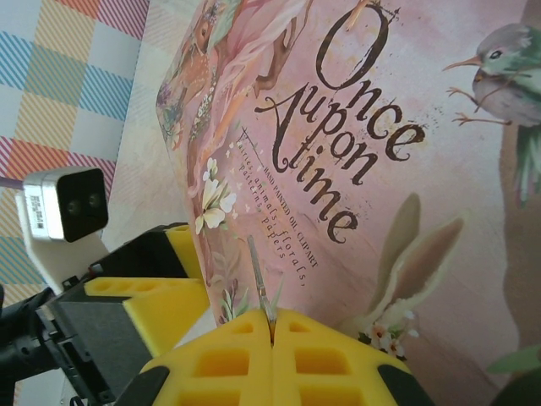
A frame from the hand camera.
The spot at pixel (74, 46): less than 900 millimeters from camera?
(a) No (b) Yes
b
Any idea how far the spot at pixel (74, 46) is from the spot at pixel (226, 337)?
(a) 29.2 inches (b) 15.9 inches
a
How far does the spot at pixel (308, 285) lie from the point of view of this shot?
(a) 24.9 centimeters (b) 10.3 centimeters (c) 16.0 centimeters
b
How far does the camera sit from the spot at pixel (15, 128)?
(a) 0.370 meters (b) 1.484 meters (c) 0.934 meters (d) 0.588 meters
d
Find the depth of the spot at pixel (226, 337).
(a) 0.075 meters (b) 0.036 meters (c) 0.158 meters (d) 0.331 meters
a
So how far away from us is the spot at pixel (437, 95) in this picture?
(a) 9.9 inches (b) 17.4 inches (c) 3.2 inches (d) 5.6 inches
c
